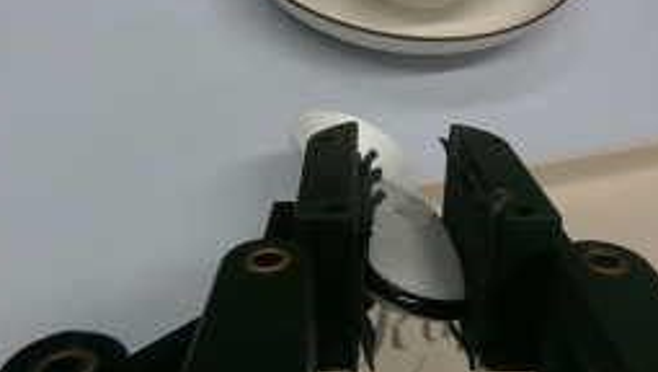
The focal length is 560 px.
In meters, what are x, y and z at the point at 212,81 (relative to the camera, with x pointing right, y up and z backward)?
(-0.055, 0.050, -0.264)

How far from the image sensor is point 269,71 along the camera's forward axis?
0.27 m

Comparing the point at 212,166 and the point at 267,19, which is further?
the point at 267,19

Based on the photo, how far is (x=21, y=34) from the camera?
0.28m

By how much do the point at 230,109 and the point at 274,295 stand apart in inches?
7.78

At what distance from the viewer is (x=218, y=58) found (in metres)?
0.27

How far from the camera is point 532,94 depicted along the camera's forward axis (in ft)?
0.86

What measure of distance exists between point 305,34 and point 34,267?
0.532ft

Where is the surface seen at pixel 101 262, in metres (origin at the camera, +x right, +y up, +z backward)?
(-0.083, -0.028, -0.210)

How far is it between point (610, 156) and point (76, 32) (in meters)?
0.26

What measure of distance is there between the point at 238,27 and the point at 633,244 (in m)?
0.21

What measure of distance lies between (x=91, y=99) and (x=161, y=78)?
0.03 m

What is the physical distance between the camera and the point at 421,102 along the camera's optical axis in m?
0.26

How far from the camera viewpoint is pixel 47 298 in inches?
7.93

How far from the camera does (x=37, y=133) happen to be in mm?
245

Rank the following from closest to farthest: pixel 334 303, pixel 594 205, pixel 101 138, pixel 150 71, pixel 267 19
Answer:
1. pixel 334 303
2. pixel 594 205
3. pixel 101 138
4. pixel 150 71
5. pixel 267 19

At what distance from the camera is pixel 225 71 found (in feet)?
0.88

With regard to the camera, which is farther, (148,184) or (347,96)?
(347,96)

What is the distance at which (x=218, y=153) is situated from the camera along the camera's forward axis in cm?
23.9

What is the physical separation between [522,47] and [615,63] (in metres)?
0.05

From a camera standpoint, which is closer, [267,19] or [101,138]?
[101,138]

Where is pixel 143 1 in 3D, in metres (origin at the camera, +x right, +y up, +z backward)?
(-0.099, 0.099, -0.298)

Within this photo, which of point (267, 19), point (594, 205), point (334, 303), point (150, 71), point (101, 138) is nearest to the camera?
point (334, 303)
